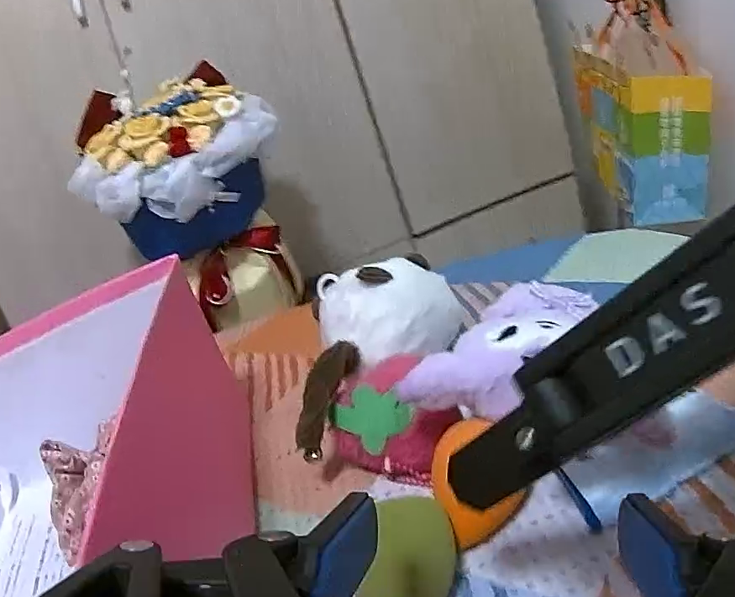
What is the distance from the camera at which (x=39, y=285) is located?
93.3cm

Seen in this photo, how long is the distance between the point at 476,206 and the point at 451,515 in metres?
0.924

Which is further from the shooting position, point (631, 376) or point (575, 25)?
point (575, 25)

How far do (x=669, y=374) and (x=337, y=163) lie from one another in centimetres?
96.8

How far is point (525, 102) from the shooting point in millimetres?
1065

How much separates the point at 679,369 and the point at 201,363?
26.1cm

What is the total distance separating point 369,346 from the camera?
31.5cm

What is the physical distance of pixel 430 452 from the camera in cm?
27.0

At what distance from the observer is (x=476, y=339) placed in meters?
0.252

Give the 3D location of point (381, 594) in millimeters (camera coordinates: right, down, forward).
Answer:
(2, 102, 200)

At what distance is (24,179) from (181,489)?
0.867 m

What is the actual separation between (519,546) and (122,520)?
0.149 meters

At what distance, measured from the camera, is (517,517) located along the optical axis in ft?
0.780

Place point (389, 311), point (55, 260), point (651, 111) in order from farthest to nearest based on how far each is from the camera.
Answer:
point (55, 260) → point (651, 111) → point (389, 311)

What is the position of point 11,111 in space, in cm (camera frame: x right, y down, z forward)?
(-57.4, -30.1, 84.4)

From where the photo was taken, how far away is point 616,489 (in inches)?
8.89

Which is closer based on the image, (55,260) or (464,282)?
(464,282)

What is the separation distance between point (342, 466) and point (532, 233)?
36.45 inches

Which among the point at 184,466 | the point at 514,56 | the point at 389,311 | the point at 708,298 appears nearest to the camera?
the point at 708,298

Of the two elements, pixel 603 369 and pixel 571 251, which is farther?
pixel 571 251

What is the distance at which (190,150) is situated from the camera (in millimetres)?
700

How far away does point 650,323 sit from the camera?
84 mm

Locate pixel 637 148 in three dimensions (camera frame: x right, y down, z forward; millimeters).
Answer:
(313, -186, 683)
